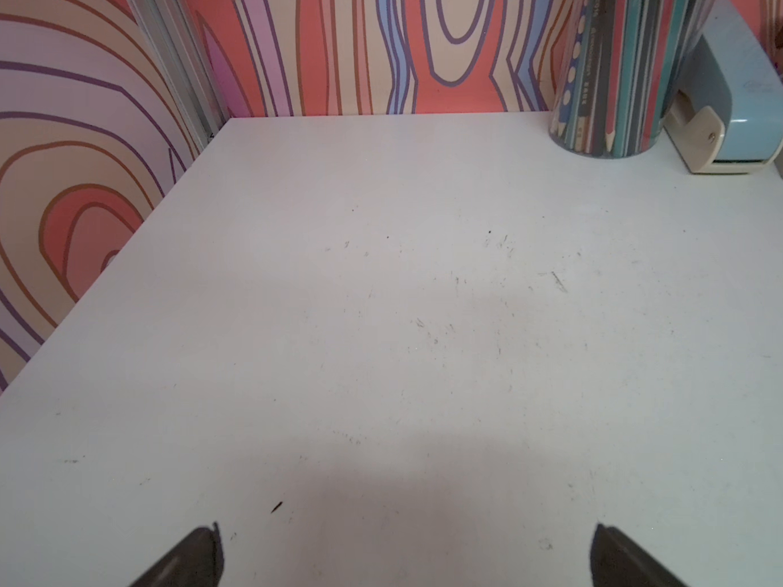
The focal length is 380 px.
In the photo, the stapler @ column 727, row 109 is found to the right of the gripper.
The end-effector-frame vertical offset from the gripper line to the stapler @ column 727, row 109 comes out to 3.9 in up.
The distance between the lens and the stapler @ column 727, row 109 is 9.8 in.
